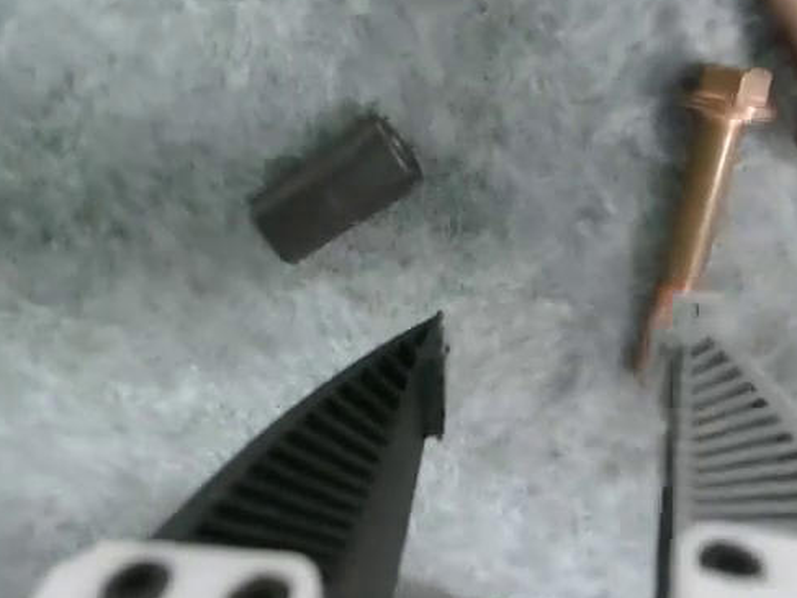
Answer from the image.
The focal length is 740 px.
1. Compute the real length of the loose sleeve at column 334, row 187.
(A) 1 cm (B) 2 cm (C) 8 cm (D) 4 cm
(D) 4 cm
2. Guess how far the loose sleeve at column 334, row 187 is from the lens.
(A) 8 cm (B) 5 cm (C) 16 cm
(C) 16 cm
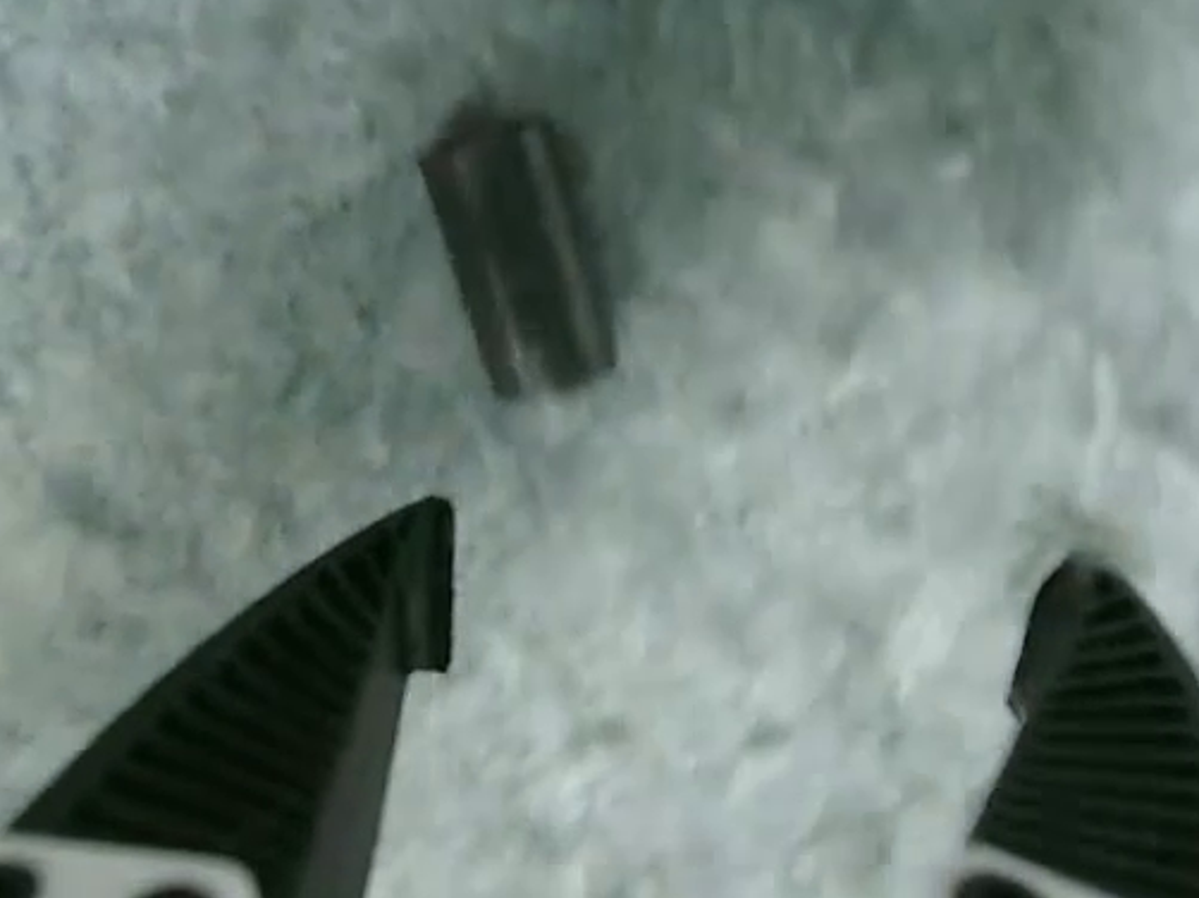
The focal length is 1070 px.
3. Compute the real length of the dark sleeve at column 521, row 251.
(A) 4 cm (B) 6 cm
(A) 4 cm
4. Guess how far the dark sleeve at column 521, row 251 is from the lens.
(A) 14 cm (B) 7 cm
(A) 14 cm
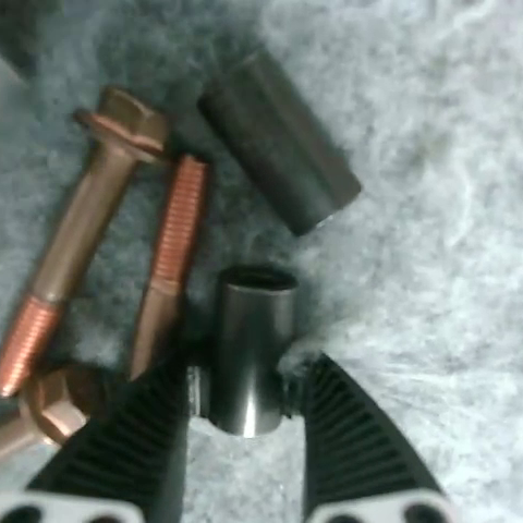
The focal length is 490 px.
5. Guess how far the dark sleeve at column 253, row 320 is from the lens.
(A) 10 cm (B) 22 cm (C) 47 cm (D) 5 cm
(A) 10 cm
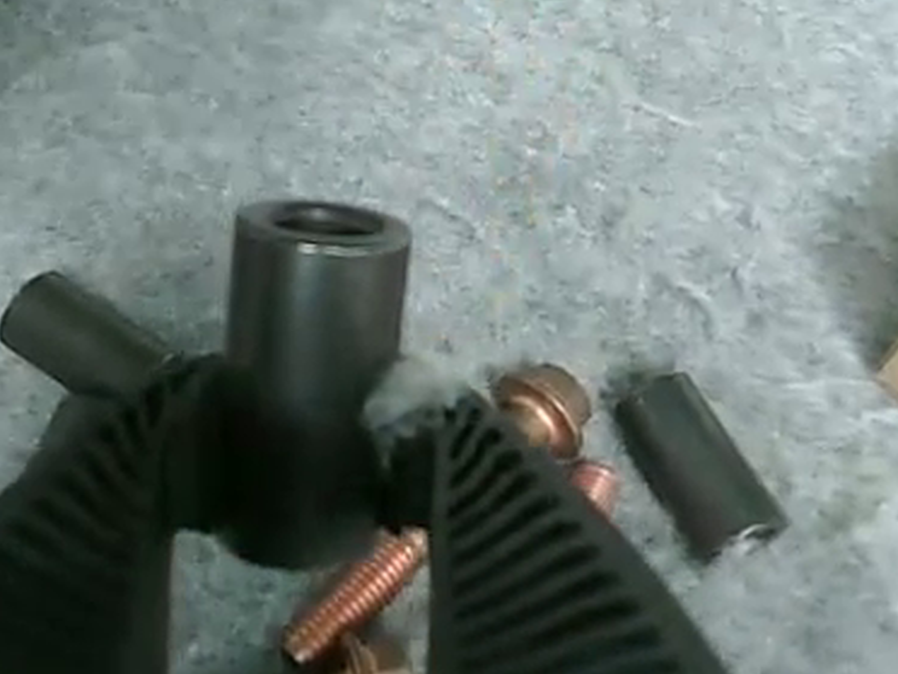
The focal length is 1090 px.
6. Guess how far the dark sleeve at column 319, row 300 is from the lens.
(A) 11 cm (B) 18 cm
(A) 11 cm
